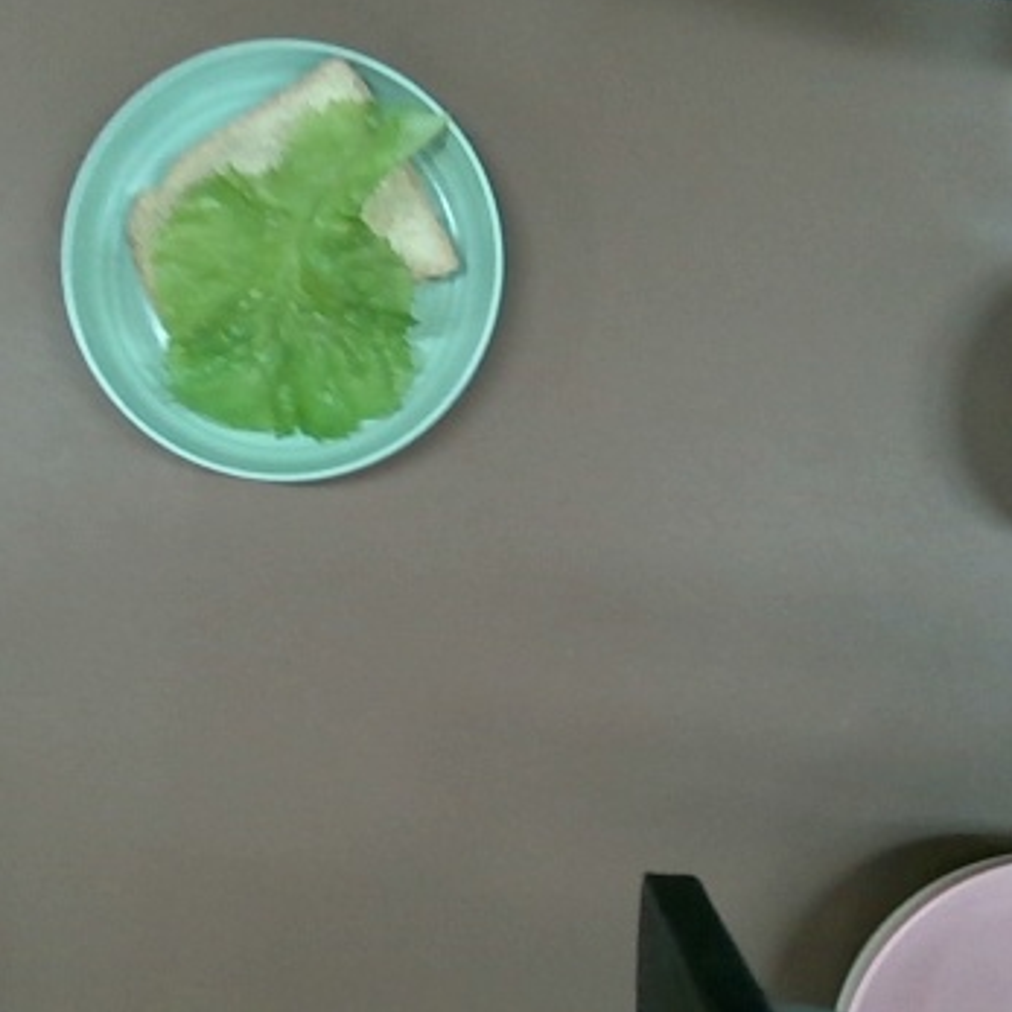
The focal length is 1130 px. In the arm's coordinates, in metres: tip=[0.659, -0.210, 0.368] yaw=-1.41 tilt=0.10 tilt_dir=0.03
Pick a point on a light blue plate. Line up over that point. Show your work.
Light blue plate: pixel (228, 80)
Spot straight below the gripper: (347, 656)
Gap right in the image ≈ -0.049 m
Gap up in the image ≈ 0.266 m
Image right, in the arm's axes = (cos(yaw), sin(yaw)) = (cos(-1.41), sin(-1.41)) = (0.160, -0.987)
Image up, in the arm's axes = (-sin(yaw), cos(yaw)) = (0.987, 0.160)
Move = gap right * image right + gap up * image up = -0.049 * (0.160, -0.987) + 0.266 * (0.987, 0.160) = (0.255, 0.091) m
Target = tip + move = (0.659, -0.210) + (0.255, 0.091) = (0.914, -0.119) m
Distance to move = sqrt(0.255^2 + 0.091^2) = 0.271 m
Lined up before the move (within 0.02 m)? 0.271 >= 0.02, so no
